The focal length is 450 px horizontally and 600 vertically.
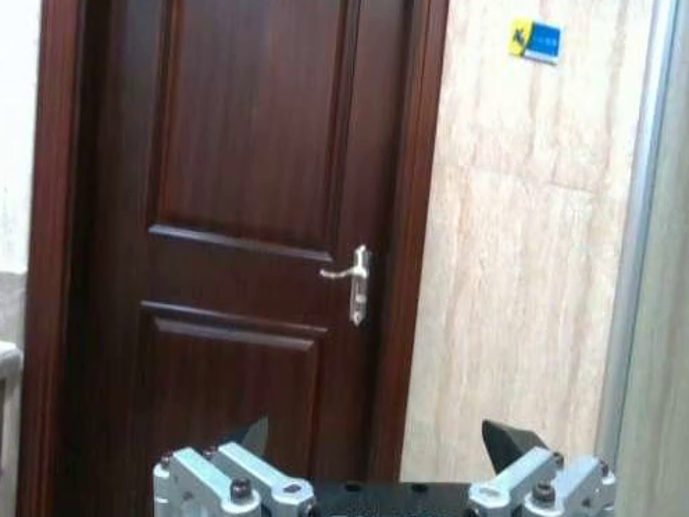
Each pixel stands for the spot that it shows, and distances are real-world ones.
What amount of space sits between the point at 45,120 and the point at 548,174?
107.0cm

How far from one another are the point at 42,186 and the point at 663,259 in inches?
51.58

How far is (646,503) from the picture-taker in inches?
36.94

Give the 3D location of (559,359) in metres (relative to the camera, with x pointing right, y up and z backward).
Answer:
(0.504, -0.178, -1.051)

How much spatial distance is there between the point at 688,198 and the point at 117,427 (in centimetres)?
131.1

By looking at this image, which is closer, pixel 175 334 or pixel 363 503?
pixel 363 503

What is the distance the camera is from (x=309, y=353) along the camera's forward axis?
107.7 cm

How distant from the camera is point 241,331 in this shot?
3.477 feet

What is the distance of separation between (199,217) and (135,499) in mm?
511

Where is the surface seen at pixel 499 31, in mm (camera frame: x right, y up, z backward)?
(350, 384, -1034)

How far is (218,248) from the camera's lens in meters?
1.054

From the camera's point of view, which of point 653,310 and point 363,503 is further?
point 653,310

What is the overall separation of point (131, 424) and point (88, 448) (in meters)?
0.100

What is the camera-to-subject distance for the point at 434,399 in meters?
1.018

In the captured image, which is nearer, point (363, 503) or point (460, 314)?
point (363, 503)

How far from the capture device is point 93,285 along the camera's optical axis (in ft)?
3.326

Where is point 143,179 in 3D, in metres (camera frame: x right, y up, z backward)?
(-0.451, 0.131, -1.034)

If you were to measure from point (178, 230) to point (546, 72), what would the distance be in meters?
0.885

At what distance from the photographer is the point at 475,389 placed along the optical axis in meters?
1.029

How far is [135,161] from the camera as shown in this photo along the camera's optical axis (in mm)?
1032

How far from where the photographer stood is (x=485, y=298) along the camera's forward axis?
1.031m
